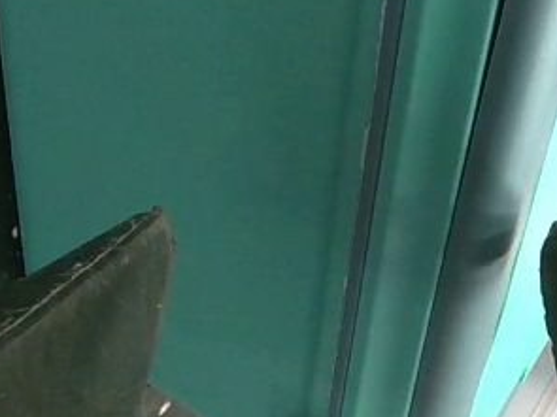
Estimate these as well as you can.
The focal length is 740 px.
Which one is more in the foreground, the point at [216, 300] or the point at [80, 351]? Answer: point at [80, 351]
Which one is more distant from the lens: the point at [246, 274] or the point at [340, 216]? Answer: point at [246, 274]
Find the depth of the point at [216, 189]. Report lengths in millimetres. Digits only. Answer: 172
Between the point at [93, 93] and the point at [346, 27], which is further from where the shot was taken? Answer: point at [93, 93]
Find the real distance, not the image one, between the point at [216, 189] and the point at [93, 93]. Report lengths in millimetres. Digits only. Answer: 42
